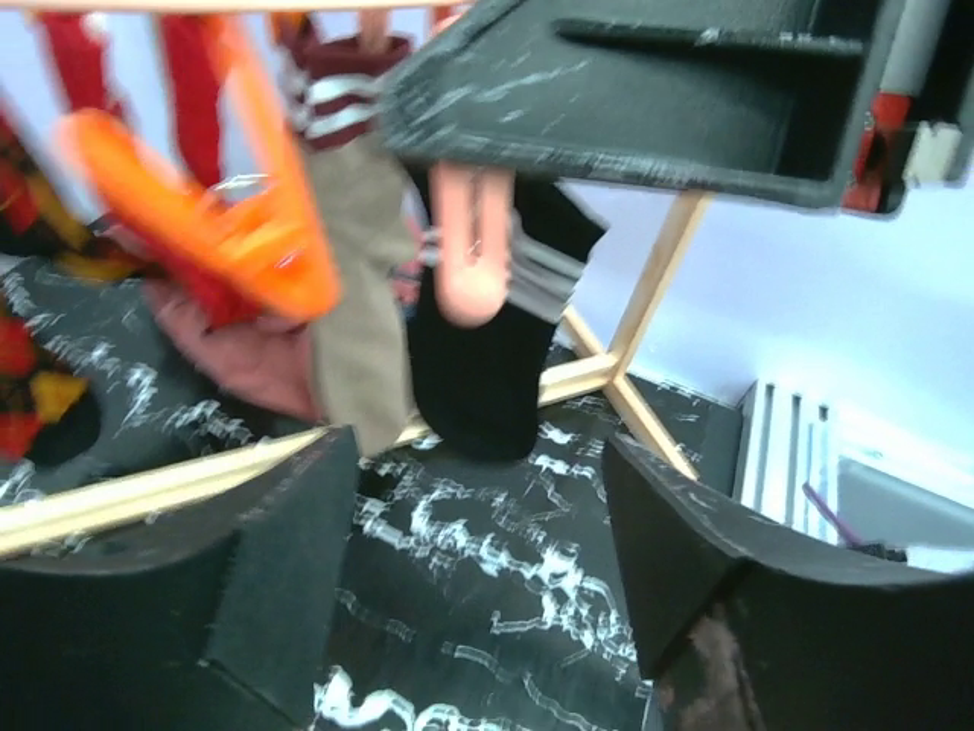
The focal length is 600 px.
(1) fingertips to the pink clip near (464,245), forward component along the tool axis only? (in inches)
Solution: 0.6 in
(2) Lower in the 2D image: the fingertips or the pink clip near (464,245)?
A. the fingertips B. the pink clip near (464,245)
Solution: A
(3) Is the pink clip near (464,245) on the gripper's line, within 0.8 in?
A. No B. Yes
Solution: A
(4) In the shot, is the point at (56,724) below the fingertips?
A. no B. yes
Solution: B
